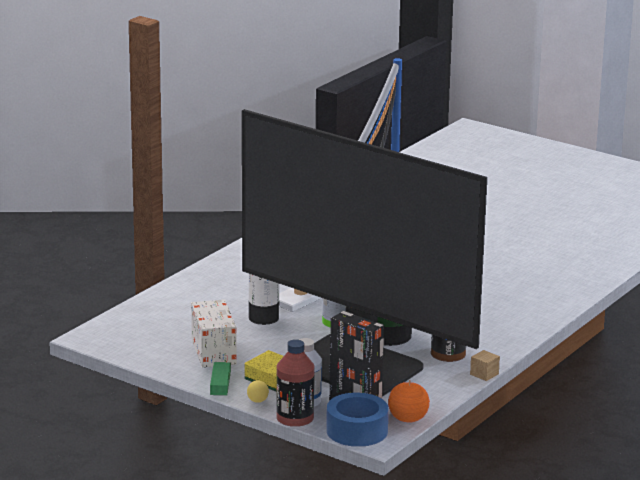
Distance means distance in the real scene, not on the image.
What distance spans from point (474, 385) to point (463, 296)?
0.765ft

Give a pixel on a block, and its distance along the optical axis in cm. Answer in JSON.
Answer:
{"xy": [220, 378], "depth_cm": 374.5}

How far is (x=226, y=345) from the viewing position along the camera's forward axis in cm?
382.1

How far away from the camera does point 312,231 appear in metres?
3.787

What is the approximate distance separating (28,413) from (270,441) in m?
0.630

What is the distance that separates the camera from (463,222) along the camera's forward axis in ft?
11.703

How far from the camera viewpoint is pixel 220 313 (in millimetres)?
3858

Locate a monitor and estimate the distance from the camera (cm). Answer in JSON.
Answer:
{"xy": [364, 232], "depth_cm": 371.1}

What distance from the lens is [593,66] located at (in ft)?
18.361

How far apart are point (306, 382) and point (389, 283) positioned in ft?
0.837

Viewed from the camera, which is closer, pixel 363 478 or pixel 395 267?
pixel 395 267

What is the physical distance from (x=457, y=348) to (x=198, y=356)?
0.488 meters

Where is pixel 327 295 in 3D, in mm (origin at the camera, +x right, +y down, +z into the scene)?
(14, 103, 3817)

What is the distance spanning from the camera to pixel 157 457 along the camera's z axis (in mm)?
5006

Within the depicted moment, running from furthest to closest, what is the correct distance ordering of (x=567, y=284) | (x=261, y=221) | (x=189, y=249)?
1. (x=189, y=249)
2. (x=567, y=284)
3. (x=261, y=221)

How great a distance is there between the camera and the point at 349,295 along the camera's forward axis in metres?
3.783

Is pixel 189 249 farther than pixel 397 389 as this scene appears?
Yes

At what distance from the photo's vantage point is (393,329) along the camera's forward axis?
3.908m

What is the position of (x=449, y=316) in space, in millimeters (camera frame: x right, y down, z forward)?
(231, 137, 3655)
